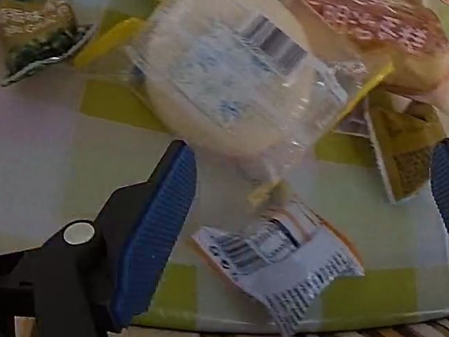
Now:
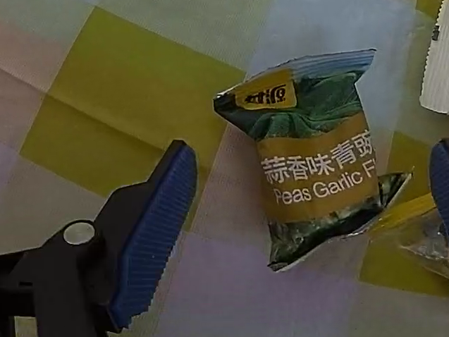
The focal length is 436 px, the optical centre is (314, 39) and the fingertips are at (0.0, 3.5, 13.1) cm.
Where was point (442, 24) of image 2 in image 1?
out of view
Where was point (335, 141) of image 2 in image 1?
[44, 1]
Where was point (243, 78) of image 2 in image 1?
out of view
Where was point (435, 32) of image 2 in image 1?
out of view
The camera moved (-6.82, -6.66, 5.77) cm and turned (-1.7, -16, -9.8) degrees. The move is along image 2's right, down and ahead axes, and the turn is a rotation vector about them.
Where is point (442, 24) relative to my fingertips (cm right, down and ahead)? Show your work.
In image 1: out of view, so can't triangulate
Depth ≈ 17.0 cm
Right of the camera = (x - centre x) · depth / focal length = (442 - 314) · 17.0 / 436 = 5.0 cm
Down from the camera = (y - centre y) · depth / focal length = (24 - 39) · 17.0 / 436 = -0.6 cm
Offset = (right, down, depth) - fingertips = (5.0, -0.6, 17.0) - (0.0, 3.5, 13.1) = (5.0, -4.1, 3.9) cm
Between the fingers? no
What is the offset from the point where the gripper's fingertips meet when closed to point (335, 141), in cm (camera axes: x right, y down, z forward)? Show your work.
In image 1: (44, 1)
Lens distortion: too large to triangulate
Depth ≈ 12.4 cm
Right of the camera = (x - centre x) · depth / focal length = (335 - 314) · 12.4 / 436 = 0.6 cm
Down from the camera = (y - centre y) · depth / focal length = (141 - 39) · 12.4 / 436 = 2.9 cm
Offset = (right, down, depth) - fingertips = (0.6, 2.9, 12.4) - (0.0, 3.5, 13.1) = (0.6, -0.6, -0.7) cm
Between the fingers? yes
